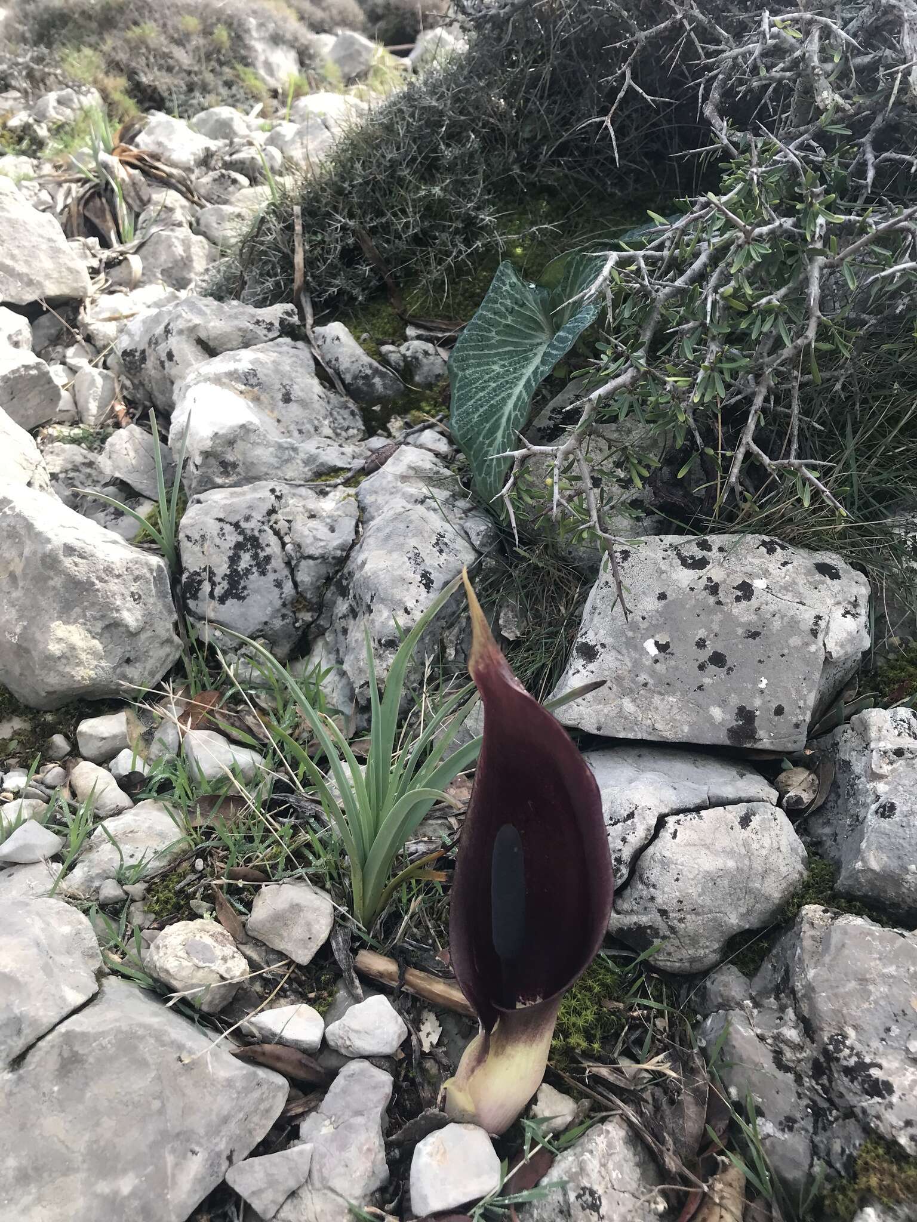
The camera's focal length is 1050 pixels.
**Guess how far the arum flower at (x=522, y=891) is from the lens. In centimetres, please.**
40.6

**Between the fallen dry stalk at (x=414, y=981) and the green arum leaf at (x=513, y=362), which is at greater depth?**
green arum leaf

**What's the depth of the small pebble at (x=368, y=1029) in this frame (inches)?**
16.8

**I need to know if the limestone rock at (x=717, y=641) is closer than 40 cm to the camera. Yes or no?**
no

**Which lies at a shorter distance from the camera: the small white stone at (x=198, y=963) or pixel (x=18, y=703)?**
small white stone at (x=198, y=963)

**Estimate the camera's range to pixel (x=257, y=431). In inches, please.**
25.8

